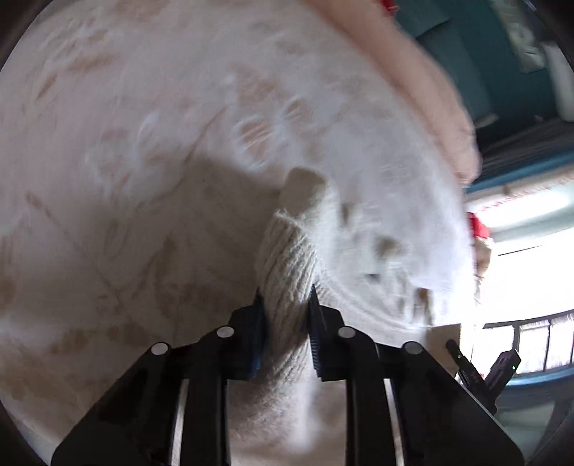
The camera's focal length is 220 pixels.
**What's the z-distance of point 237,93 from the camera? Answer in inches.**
6.6

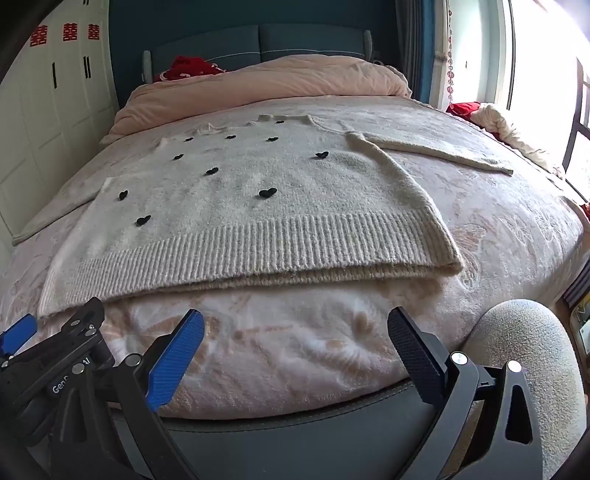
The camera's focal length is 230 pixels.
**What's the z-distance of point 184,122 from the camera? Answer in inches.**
26.2

